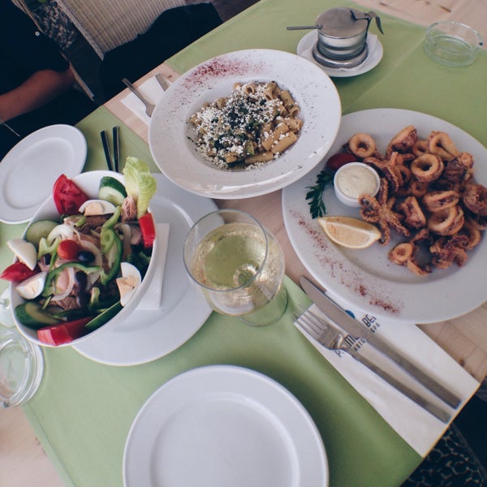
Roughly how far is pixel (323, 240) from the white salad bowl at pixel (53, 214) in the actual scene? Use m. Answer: 0.313 m or so.
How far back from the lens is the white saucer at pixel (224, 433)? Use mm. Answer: About 454 mm.
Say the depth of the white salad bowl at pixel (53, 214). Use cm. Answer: Its depth is about 54.6 cm.
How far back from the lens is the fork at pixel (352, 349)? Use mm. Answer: It's about 472 mm away.
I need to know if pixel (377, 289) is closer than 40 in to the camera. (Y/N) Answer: Y
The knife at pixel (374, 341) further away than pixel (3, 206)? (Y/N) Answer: N
